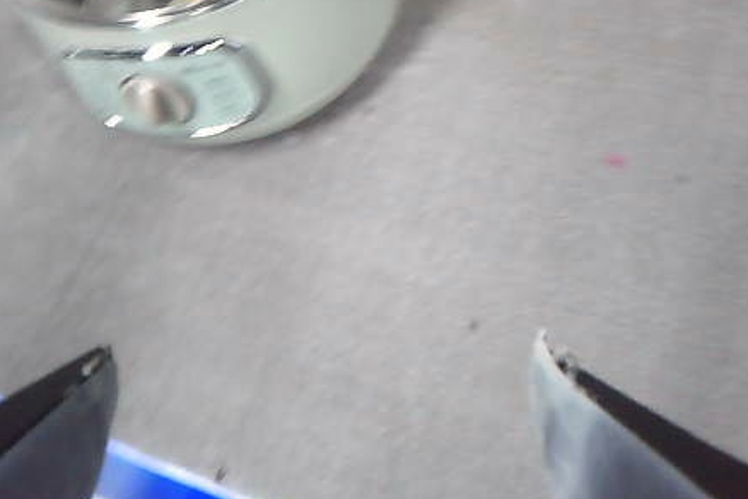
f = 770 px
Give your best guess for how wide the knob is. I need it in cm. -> 4.1cm.
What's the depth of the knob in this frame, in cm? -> 43.9cm.
